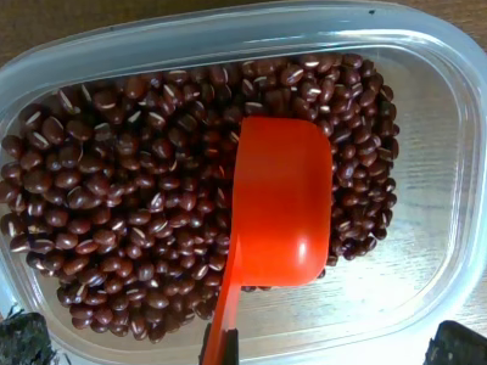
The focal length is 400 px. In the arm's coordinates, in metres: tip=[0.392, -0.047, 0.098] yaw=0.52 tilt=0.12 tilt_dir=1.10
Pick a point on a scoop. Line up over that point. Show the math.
Scoop: at (281, 187)
Spot straight below the gripper: (232, 244)
Gap right in the picture ≈ 0.014 m
Gap up in the picture ≈ 0.025 m
Picture right, in the arm's axes = (cos(yaw), sin(yaw)) = (cos(0.52), sin(0.52)) = (0.868, 0.497)
Picture up, in the arm's axes = (-sin(yaw), cos(yaw)) = (-0.497, 0.868)
Move = gap right × picture right + gap up × picture up = 0.014 × (0.868, 0.497) + 0.025 × (-0.497, 0.868) = (0.000, 0.029) m
Goal = tip + move = (0.392, -0.047) + (0.000, 0.029) = (0.392, -0.018) m
Length of the move = √(0.000² + 0.029²) = 0.029 m
Lined up before the move (within 0.02 m)? 0.029 ≥ 0.02, so no
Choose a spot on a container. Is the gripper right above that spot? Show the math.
Container: at (371, 310)
Spot straight below the gripper: (232, 244)
Gap right in the picture ≈ 0.085 m
Gap up in the picture ≈ -0.081 m
Picture right, in the arm's axes = (cos(yaw), sin(yaw)) = (cos(0.52), sin(0.52)) = (0.868, 0.497)
Picture up, in the arm's axes = (-sin(yaw), cos(yaw)) = (-0.497, 0.868)
Move = gap right × picture right + gap up × picture up = 0.085 × (0.868, 0.497) + (-0.081) × (-0.497, 0.868) = (0.114, -0.028) m
Goal = tip + move = (0.392, -0.047) + (0.114, -0.028) = (0.506, -0.075) m
Length of the move = √(0.114² + (-0.028)²) = 0.117 m
Lined up (within 0.02 m)? 0.117 ≥ 0.02, so no
